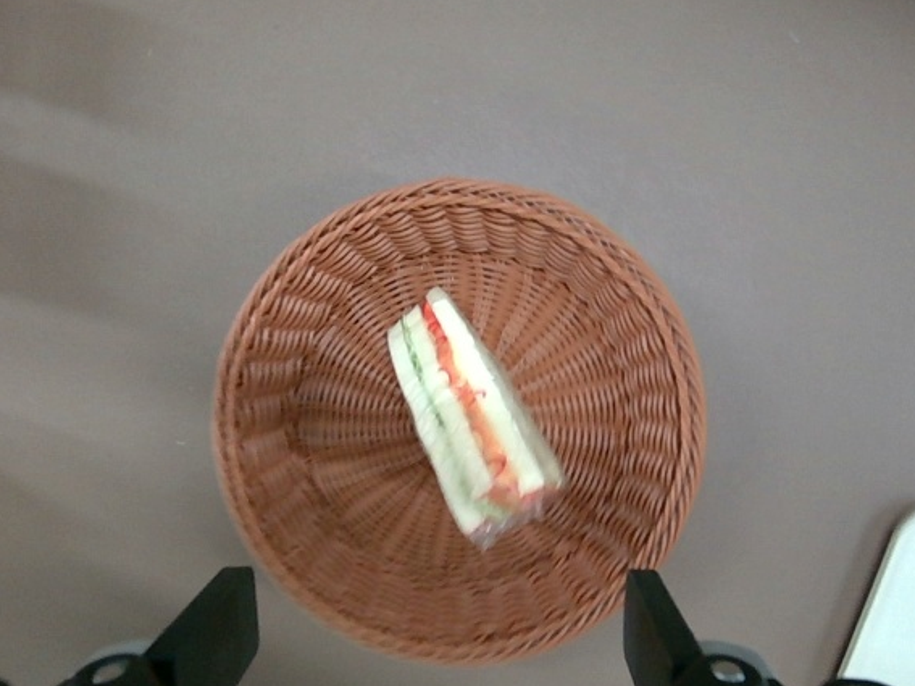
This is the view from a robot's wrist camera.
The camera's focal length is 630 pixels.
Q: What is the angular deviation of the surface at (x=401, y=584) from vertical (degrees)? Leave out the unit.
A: 34
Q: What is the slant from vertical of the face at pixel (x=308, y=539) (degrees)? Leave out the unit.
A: 34
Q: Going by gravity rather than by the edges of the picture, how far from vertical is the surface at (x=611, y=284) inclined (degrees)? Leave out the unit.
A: 22
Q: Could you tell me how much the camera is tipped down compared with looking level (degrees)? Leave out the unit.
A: 86
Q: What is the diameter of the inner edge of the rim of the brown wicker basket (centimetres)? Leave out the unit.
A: 27.5
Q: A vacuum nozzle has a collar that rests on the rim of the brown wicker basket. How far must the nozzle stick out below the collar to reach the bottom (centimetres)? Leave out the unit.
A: 4.4
